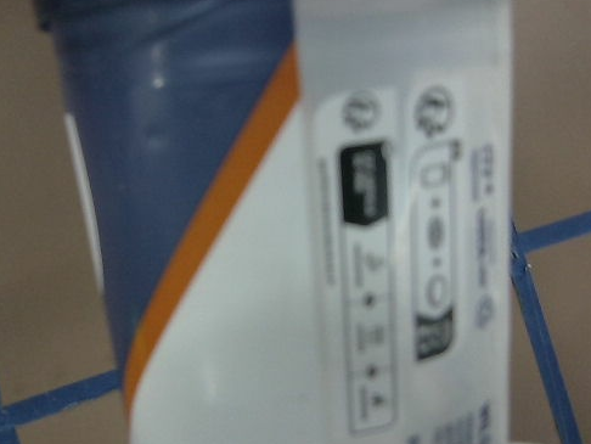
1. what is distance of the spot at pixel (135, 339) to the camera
Approx. 10.0cm.
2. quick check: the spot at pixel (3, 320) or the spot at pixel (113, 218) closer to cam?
The spot at pixel (113, 218).
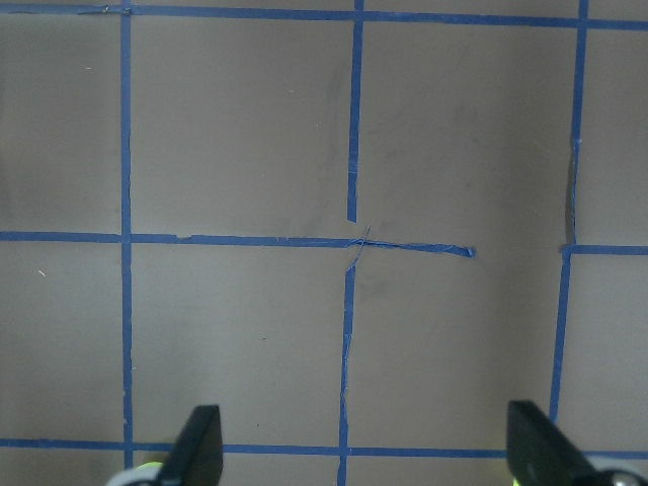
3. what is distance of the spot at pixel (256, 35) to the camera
Approx. 48.6cm.
